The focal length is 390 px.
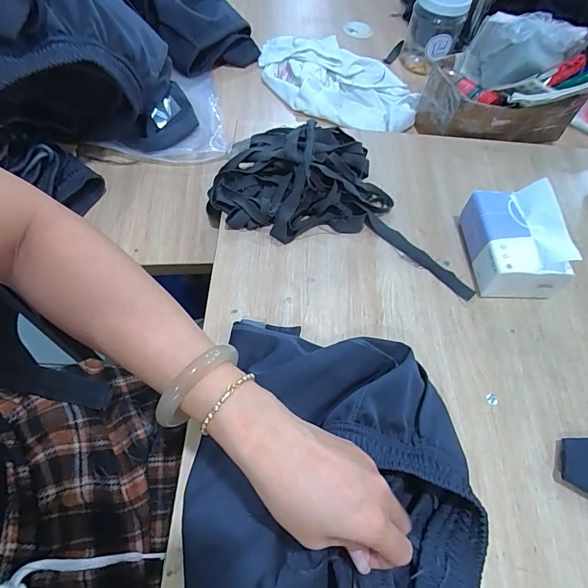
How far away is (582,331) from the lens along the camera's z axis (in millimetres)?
444

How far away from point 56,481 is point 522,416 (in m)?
0.42

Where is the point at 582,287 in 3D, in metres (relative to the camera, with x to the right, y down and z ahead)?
(0.351, -0.008, 0.475)

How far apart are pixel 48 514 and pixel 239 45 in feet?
2.41

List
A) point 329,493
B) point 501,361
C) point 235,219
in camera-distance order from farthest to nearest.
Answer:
point 235,219 → point 501,361 → point 329,493

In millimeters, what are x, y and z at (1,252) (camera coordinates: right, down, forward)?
(-190, -27, 254)

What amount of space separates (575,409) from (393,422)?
20.9 cm

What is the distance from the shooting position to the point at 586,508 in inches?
13.87

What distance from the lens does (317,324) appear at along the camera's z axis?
42.1 cm

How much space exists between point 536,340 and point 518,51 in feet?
1.43

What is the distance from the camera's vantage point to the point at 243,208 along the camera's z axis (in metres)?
0.47

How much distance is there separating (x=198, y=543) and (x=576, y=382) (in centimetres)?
40.1

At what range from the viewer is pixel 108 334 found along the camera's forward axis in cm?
25.6

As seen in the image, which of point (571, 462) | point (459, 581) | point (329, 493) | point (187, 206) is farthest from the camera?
point (187, 206)

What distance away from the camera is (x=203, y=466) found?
0.33 metres

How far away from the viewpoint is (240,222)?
0.47 metres

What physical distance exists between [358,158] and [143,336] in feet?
1.19

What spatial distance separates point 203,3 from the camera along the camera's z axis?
0.69m

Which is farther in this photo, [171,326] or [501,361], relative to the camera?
[501,361]

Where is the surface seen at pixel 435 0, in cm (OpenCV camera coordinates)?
(24.7, -51.3, 68.1)

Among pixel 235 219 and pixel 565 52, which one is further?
pixel 565 52

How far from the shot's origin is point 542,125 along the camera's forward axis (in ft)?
2.07

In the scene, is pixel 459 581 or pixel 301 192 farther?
pixel 301 192
